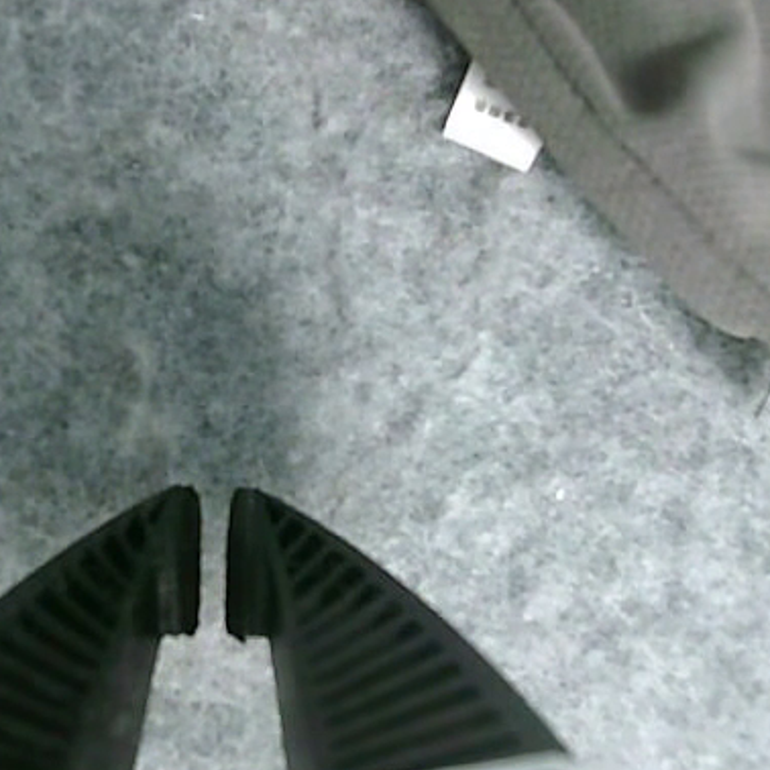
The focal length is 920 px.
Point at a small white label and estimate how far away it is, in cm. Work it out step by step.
Position in the image: (489, 119)
Edge pixels: (455, 99), (540, 138)
Span in pixels = sqrt((540 - 455)^2 + (138 - 99)^2) = 94 px
True span ≈ 1.4 cm
Distance = focal length * true span / span in pixels = 920 * 1.4 / 94 = 13.7 cm
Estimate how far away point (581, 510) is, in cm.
13.7
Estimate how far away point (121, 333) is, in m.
0.131
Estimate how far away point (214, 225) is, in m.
0.133
